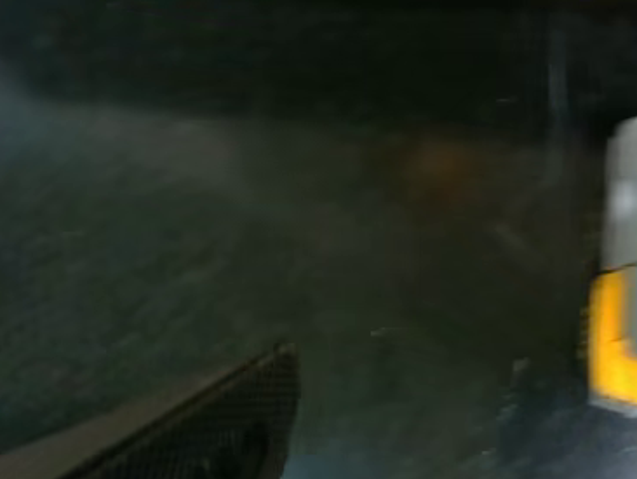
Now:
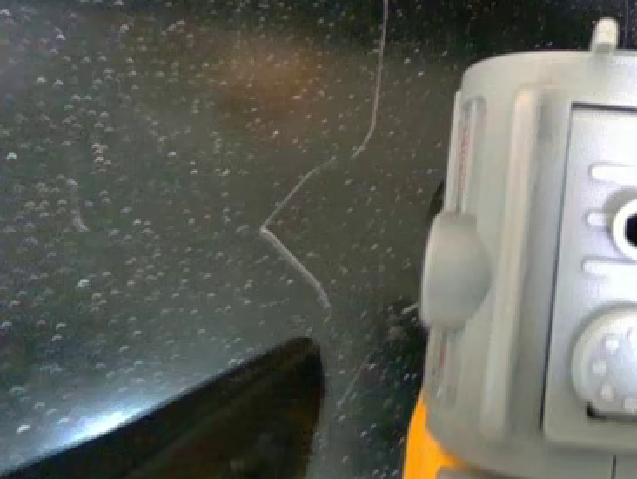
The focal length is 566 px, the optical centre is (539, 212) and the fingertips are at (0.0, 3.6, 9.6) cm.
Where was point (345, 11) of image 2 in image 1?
[533, 114]
